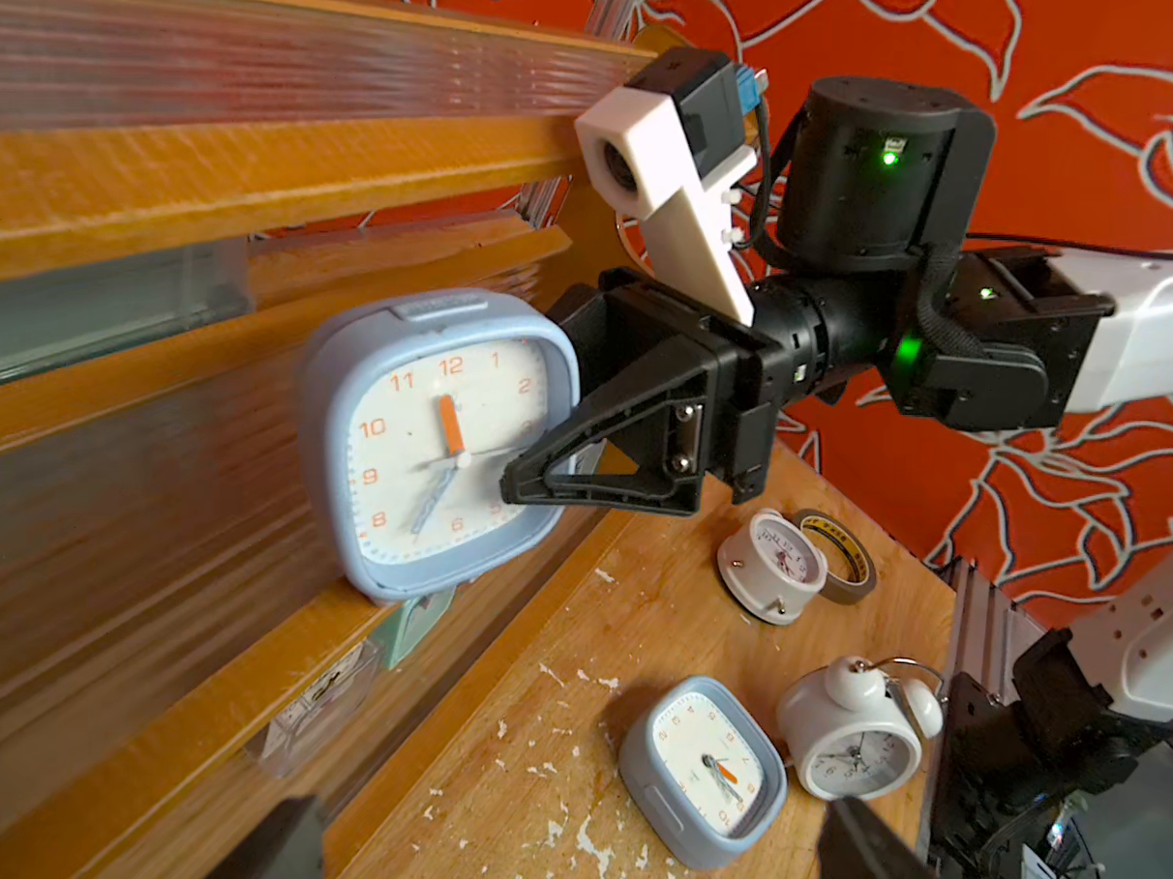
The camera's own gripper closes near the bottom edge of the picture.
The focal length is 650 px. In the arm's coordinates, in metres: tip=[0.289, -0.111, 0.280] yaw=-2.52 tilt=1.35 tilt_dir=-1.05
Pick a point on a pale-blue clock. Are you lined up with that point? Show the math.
Pale-blue clock: pixel (418, 440)
Where the gripper would land, going straight down: below the picture
Offset right in the picture: about -0.029 m
Offset up in the picture: about 0.131 m
Picture right, in the arm's axes = (cos(yaw), sin(yaw)) = (cos(-2.52), sin(-2.52)) = (-0.813, -0.582)
Picture up, in the arm's axes = (-sin(yaw), cos(yaw)) = (0.582, -0.813)
Move = offset right * picture right + offset up * picture up = -0.029 * (-0.813, -0.582) + 0.131 * (0.582, -0.813) = (0.100, -0.090) m
Target = tip + move = (0.289, -0.111) + (0.100, -0.090) = (0.389, -0.201) m
Distance to move = sqrt(0.100^2 + (-0.090)^2) = 0.135 m
Lined up (within 0.02 m)? 0.135 >= 0.02, so no
